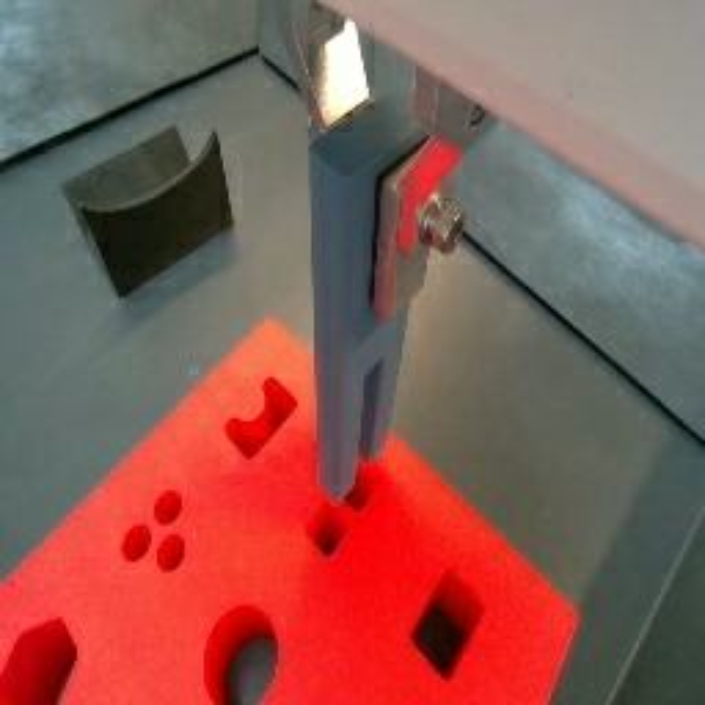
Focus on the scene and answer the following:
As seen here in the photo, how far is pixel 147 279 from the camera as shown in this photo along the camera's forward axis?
39.4cm

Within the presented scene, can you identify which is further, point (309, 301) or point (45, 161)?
point (45, 161)

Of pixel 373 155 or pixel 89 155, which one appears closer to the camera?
pixel 373 155

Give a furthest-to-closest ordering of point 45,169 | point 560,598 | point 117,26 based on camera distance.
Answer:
point 117,26 → point 45,169 → point 560,598

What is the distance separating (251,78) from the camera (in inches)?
22.52

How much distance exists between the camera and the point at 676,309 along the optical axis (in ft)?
1.05

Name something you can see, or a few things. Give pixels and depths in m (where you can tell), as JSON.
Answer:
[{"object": "fixture", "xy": [155, 210], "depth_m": 0.367}, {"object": "bar", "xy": [353, 331]}, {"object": "board", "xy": [304, 593], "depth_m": 0.218}]

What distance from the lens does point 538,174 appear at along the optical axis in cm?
38.2

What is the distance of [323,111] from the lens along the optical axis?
121 millimetres

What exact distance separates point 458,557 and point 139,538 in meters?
0.17

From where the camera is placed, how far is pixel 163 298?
38.4 centimetres

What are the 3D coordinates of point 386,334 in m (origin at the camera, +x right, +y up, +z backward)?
(0.018, 0.006, -0.178)

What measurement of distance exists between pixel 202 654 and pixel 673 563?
288 millimetres

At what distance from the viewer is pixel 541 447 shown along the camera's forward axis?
31.3 cm

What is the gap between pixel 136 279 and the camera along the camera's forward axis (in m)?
0.39

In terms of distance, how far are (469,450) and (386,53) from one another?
35.2 centimetres

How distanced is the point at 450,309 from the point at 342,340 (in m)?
0.24

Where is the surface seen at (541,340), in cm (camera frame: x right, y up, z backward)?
(16.5, 1.0, -36.1)
